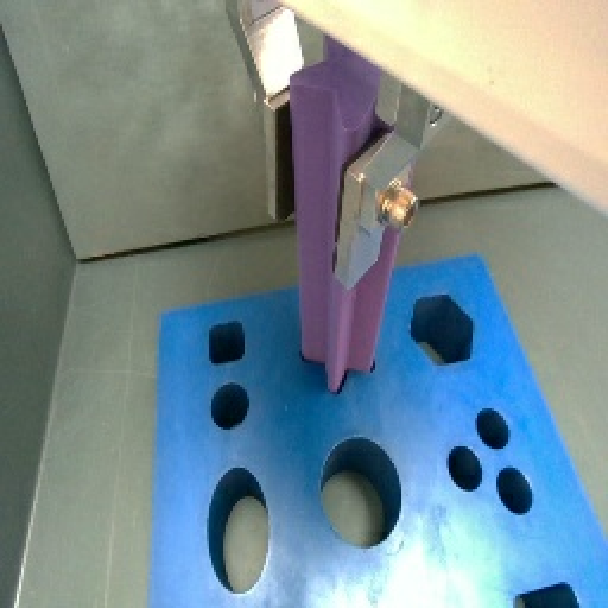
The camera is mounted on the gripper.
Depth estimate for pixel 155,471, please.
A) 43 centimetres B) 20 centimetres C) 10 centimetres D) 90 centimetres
B)
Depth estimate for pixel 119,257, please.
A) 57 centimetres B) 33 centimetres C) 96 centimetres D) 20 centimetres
B)
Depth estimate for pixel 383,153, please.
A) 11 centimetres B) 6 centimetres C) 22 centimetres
A)
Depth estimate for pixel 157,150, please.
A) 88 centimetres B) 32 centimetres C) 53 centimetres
B)
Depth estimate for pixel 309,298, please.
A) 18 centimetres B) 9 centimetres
A)
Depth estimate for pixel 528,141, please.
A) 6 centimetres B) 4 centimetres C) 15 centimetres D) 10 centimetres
A)
